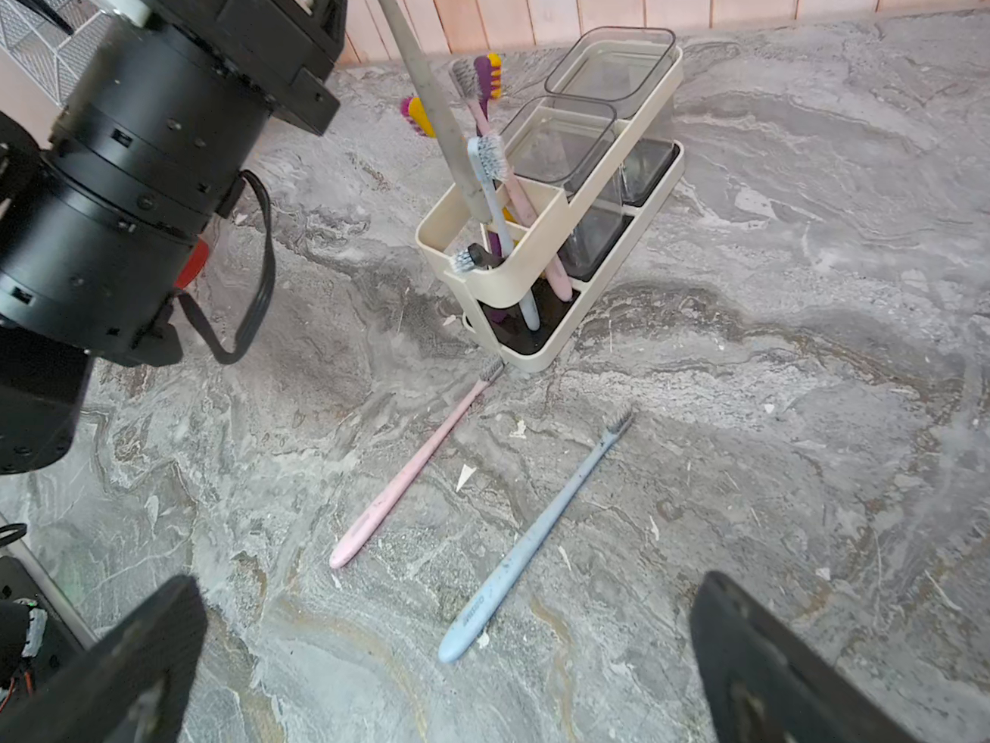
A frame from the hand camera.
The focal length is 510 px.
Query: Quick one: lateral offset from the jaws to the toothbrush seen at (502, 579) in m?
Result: right by 0.030 m
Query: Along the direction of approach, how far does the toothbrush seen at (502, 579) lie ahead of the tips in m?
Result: about 0.149 m
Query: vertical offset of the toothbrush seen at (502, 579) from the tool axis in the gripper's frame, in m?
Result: down by 0.186 m
